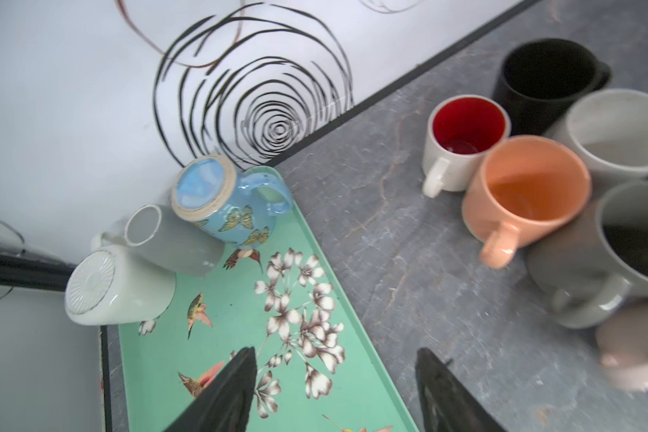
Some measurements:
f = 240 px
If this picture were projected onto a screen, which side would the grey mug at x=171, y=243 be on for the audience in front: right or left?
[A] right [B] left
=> [B] left
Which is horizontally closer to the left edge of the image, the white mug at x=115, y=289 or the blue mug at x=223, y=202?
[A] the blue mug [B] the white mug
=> [B] the white mug
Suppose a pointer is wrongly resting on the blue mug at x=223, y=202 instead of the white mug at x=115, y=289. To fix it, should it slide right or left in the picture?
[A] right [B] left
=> [B] left
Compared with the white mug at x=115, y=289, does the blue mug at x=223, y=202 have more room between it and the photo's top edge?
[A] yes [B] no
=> [B] no
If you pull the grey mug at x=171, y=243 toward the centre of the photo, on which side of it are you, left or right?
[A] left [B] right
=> [B] right
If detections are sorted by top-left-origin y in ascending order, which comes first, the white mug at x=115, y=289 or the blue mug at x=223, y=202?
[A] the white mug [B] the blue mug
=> [B] the blue mug
